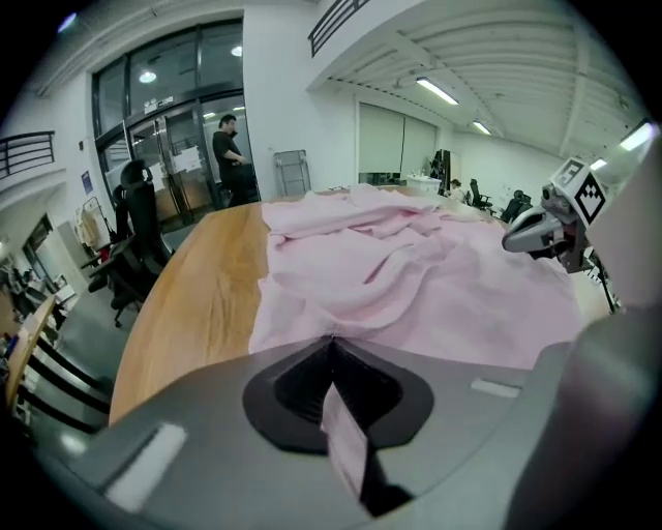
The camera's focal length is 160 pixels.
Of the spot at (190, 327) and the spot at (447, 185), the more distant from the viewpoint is the spot at (447, 185).
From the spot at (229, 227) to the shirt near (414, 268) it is 42 cm.
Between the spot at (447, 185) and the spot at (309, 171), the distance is 484 cm.
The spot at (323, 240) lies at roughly 25 cm from the camera.
